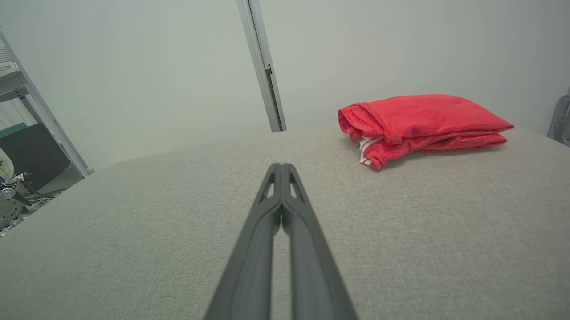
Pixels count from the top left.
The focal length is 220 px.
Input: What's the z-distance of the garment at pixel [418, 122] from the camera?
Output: Roughly 12.0in.
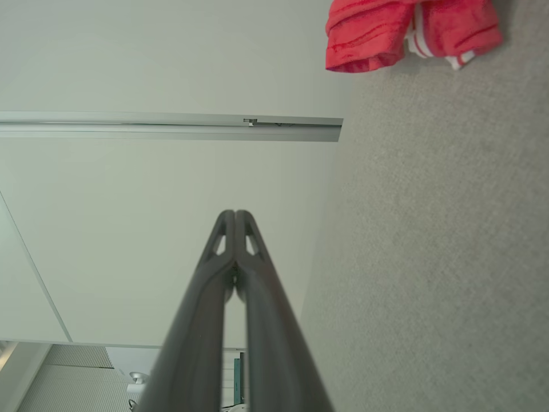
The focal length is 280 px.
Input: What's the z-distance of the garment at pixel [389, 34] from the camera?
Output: Roughly 6.8in.
